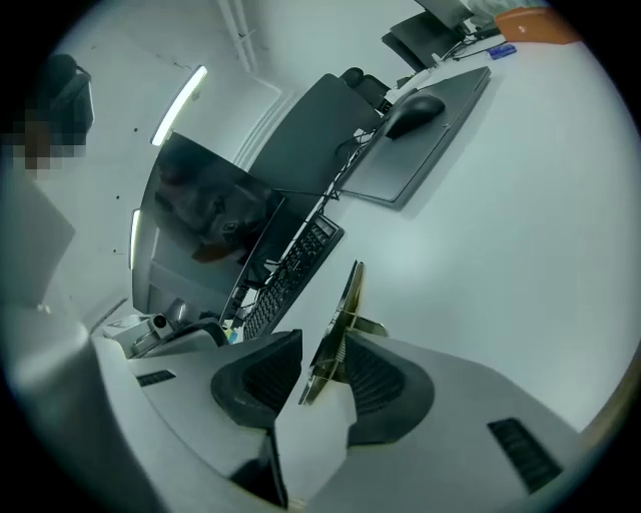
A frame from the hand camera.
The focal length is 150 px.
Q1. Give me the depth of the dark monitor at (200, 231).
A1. Estimated at 32.1 cm.

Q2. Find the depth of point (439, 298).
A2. Around 9.2 cm.

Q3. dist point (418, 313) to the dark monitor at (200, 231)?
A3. Around 45.5 cm.

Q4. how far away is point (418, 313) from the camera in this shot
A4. Estimated at 10.0 cm.

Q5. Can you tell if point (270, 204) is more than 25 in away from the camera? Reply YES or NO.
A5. NO

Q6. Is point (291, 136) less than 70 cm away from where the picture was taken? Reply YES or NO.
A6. YES

